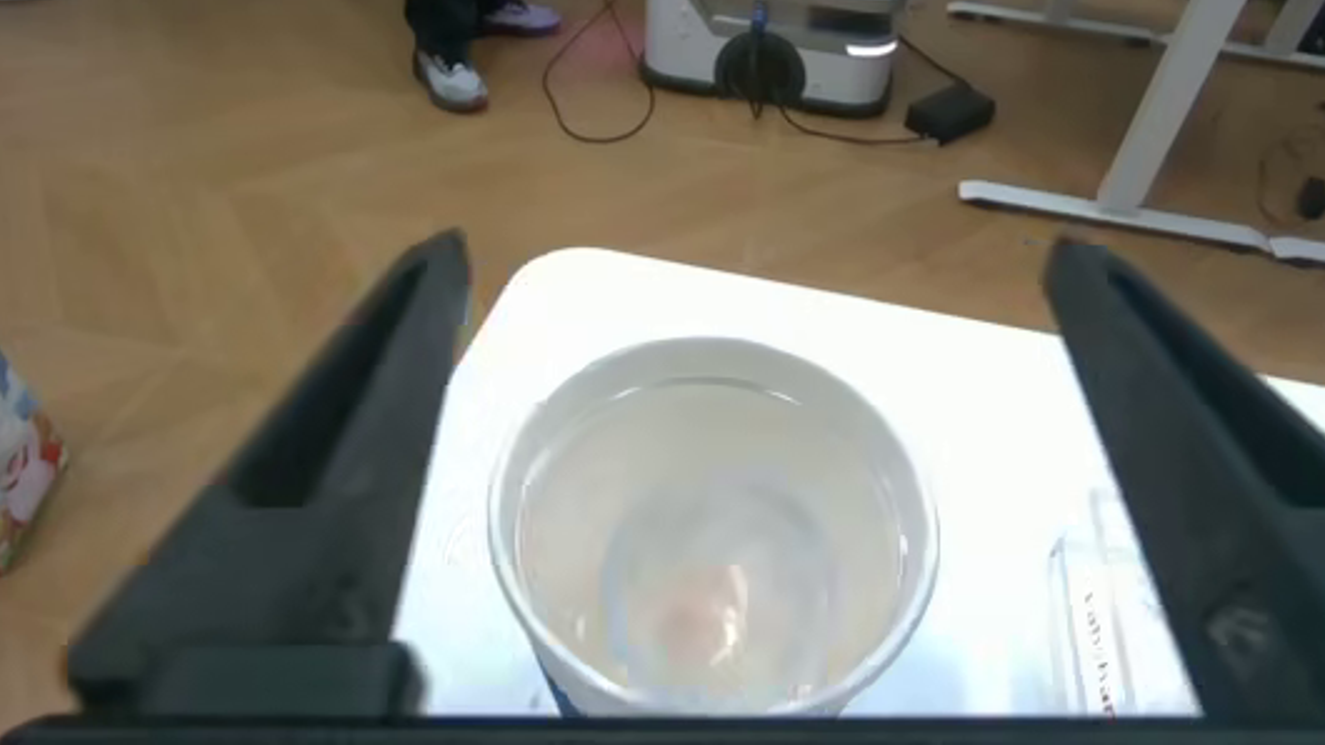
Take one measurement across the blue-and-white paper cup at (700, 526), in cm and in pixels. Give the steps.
Physical size ≈ 7.2 cm
Edges: (493, 526), (936, 526)
Size in the image = 936 − 493 = 443 px
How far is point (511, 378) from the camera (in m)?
0.27
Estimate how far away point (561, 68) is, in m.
1.92
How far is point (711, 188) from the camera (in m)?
1.59
